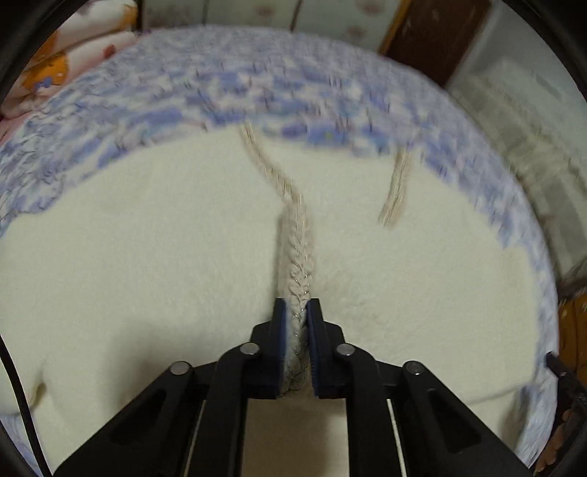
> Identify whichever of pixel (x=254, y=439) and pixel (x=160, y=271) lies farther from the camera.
Pixel (x=160, y=271)
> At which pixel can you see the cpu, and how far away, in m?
The camera can't see the cpu from here.
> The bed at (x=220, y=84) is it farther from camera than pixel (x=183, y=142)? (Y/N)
Y
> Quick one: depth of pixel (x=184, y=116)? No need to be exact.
0.23m
